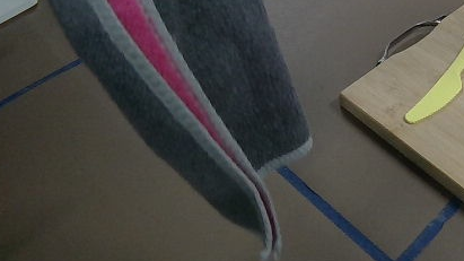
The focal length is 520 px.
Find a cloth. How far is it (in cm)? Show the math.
Position in the image: (175, 36)
Edges: (138, 132), (279, 50)
Size in pixels = √((279 - 138)² + (132 - 50)²) = 163 px
Actual size ≈ 8.3 cm
Distance from the camera = focal length · actual size / size in pixels = 520 · 8.3 / 163 = 26.5 cm
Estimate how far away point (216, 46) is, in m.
0.26
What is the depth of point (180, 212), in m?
0.45
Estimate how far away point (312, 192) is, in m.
0.45
